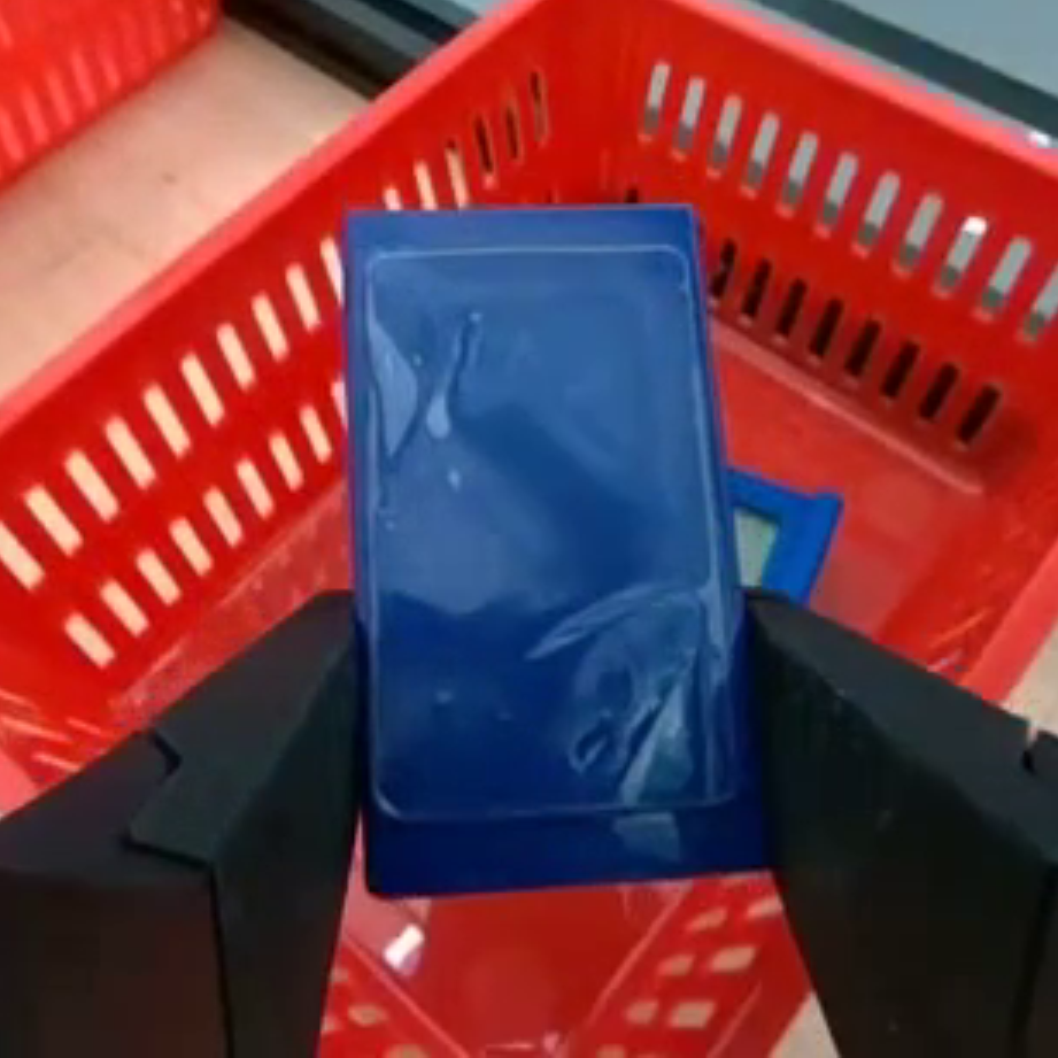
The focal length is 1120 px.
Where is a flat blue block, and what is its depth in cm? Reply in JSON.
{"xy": [535, 546], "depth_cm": 9.4}
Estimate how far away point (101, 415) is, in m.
0.148
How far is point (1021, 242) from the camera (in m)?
0.161
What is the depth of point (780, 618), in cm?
9.6
